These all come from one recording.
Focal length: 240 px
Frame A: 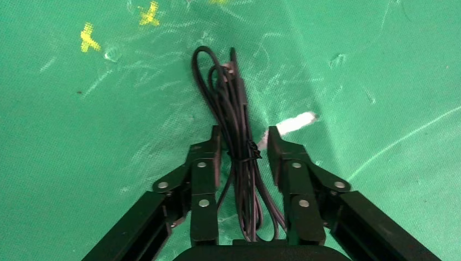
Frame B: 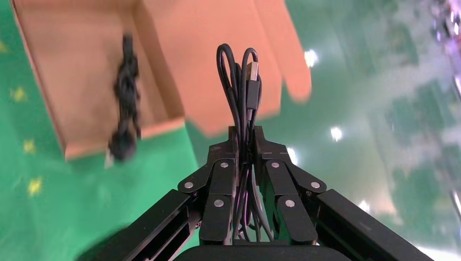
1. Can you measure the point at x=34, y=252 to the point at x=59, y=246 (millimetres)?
26 millimeters.
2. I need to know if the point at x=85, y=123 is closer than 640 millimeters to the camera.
Yep.
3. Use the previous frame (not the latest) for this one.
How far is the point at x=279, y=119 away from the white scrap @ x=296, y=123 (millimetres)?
13 millimeters.
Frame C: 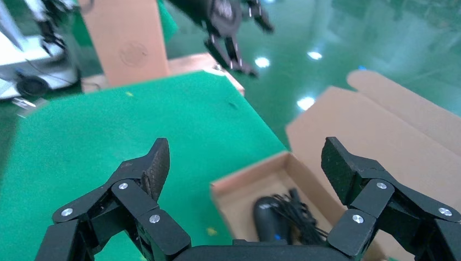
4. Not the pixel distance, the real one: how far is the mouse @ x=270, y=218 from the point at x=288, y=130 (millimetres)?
186 millimeters.
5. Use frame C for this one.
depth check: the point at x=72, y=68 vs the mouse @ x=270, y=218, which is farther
The point at x=72, y=68.
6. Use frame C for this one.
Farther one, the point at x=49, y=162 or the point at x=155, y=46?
The point at x=155, y=46.
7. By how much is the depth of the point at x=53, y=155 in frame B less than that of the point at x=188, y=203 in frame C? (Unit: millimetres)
121 millimeters.
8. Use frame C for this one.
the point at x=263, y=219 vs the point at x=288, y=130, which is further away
The point at x=288, y=130.
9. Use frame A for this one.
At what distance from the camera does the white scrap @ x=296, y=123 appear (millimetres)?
173 millimeters.
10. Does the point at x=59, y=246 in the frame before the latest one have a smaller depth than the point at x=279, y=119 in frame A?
Nope.
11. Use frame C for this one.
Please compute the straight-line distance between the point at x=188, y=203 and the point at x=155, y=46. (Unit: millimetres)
1331 millimeters.
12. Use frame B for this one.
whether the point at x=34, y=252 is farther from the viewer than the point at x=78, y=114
Nope.
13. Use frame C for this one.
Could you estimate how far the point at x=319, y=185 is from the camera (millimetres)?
438 millimeters.
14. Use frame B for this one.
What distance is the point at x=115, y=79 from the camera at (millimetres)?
414 millimeters.
